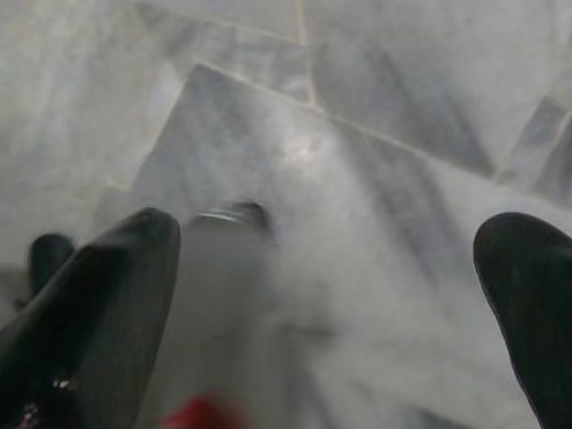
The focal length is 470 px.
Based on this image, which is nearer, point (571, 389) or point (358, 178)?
point (571, 389)

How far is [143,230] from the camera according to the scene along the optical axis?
0.09m

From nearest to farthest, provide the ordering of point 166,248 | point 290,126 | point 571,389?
point 571,389 → point 166,248 → point 290,126

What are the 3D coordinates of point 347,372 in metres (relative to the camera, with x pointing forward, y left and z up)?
(0.645, -0.084, -0.216)

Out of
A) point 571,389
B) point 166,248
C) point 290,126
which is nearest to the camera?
point 571,389

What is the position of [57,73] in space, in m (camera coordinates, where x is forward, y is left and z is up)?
(0.643, 0.316, 0.195)

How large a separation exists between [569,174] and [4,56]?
797mm

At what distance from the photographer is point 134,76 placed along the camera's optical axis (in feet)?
2.10

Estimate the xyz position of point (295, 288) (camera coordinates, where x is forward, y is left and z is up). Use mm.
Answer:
(642, -13, -100)

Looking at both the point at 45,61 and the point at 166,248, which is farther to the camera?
the point at 45,61

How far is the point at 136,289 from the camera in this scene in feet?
0.25

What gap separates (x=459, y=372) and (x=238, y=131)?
44.8 centimetres

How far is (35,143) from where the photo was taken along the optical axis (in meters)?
0.64

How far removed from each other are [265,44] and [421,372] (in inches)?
19.58

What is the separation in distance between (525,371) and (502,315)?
0.01 m

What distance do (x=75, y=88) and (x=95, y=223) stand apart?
188 millimetres

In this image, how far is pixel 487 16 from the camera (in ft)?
2.09

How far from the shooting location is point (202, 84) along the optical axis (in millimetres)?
639

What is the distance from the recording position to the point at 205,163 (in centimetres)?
64.0

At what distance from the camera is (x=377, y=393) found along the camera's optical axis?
25.43 inches

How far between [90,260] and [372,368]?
24.64 inches

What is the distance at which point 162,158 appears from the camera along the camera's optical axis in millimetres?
641

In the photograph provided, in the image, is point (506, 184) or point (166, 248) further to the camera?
point (506, 184)
